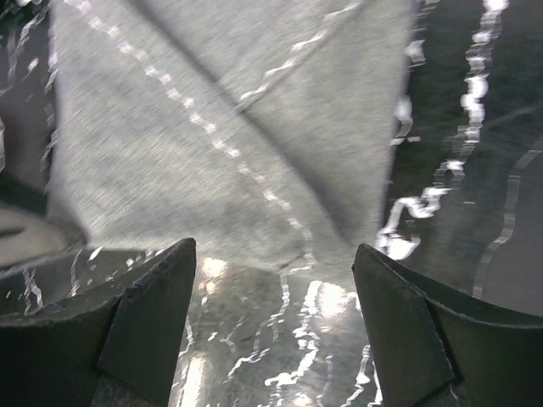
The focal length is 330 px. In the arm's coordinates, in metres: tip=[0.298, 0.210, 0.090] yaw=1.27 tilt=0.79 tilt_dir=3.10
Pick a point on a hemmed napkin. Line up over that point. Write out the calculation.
Hemmed napkin: at (212, 127)
Spot straight below the gripper: (298, 226)
Gap right in the image ≈ -0.058 m
Gap up in the image ≈ 0.064 m
Image right, in the arm's axes = (cos(yaw), sin(yaw)) = (cos(1.27), sin(1.27)) = (0.296, 0.955)
Image up, in the arm's axes = (-sin(yaw), cos(yaw)) = (-0.955, 0.296)
Move = gap right × image right + gap up × image up = -0.058 × (0.296, 0.955) + 0.064 × (-0.955, 0.296) = (-0.078, -0.036) m
Goal = tip + move = (0.298, 0.210) + (-0.078, -0.036) = (0.220, 0.174) m
Length of the move = √((-0.078)² + (-0.036)²) = 0.086 m
Lined up already (within 0.02 m)? 0.086 ≥ 0.02, so no
